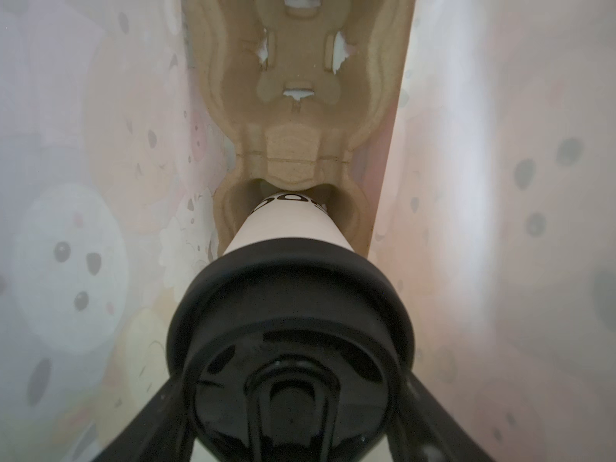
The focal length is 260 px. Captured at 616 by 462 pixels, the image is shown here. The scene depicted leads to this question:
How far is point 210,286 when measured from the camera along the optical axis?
0.074m

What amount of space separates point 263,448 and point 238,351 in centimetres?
2.0

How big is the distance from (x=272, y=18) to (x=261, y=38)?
0.011 m

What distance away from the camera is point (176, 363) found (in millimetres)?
81

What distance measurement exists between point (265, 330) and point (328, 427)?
3.4 cm

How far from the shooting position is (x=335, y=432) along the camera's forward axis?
3.20 inches

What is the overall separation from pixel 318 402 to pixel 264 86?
0.150 m

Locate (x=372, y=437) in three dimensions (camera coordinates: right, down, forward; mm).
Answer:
(19, 58, 83)

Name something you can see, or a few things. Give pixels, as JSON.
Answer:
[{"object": "takeout coffee", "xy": [292, 228]}, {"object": "pulp cup carrier", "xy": [292, 119]}]

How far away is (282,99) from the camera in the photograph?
6.04 inches

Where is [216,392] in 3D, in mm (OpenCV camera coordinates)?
(-26, 42, 73)

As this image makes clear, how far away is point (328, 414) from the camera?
0.074 meters

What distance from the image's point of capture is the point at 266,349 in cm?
6.7

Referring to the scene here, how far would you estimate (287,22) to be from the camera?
0.140 metres

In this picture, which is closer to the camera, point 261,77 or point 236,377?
point 236,377

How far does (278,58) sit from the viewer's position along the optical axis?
0.145 meters

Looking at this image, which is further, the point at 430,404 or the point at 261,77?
the point at 261,77
